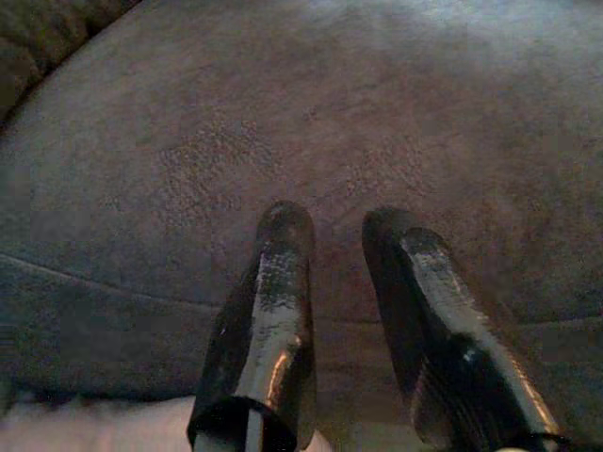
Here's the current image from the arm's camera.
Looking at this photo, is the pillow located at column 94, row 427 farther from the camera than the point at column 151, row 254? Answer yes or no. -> yes
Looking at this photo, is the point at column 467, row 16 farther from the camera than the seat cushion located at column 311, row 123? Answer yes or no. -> yes
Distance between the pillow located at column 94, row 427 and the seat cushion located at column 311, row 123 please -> 22.6 centimetres
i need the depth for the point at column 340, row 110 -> 20.5 centimetres
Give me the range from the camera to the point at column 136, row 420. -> 22.8 centimetres
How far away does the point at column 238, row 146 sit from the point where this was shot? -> 19.6 centimetres
